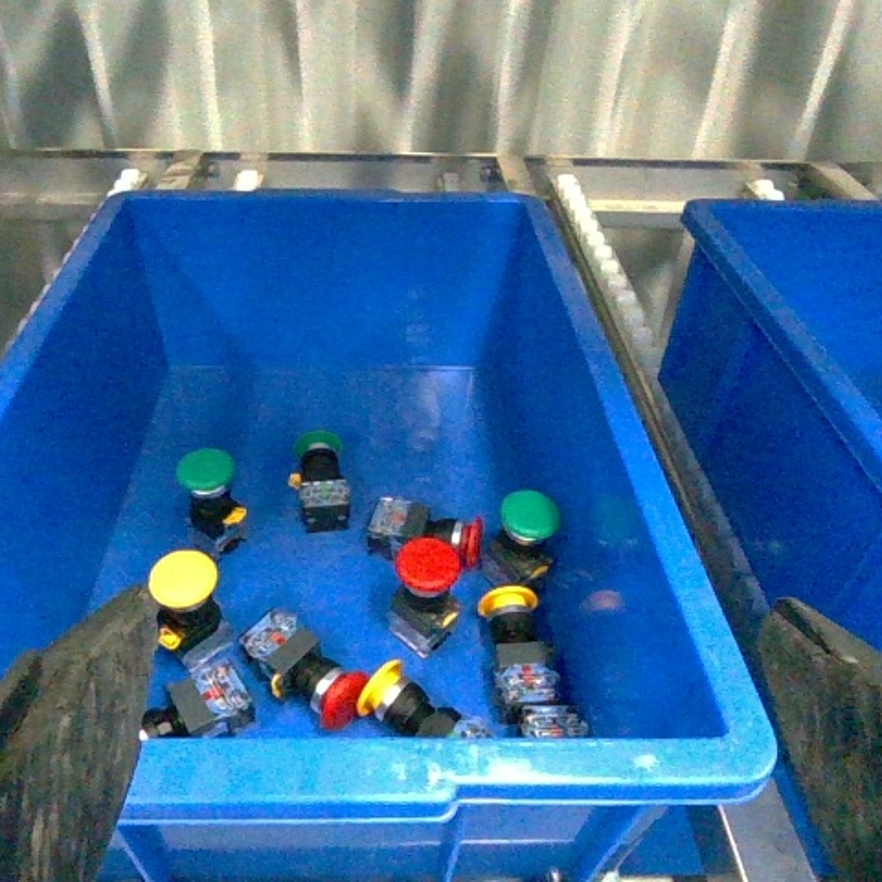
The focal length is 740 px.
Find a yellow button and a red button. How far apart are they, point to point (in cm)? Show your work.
Yellow button: at (182, 579), depth ~ 42.4 cm
Red button: at (427, 561), depth ~ 44.8 cm
Gap across the image ~ 14.3 cm
Depth gap = 44.8 - 42.4 = 2.4 cm
Total distance = sqrt(gap across the image**2 + depth gap**2) = sqrt(14.3**2 + 2.4**2) = 14.5 cm
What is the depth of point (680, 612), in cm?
29.2
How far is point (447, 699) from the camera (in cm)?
43.8
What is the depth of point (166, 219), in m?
0.617
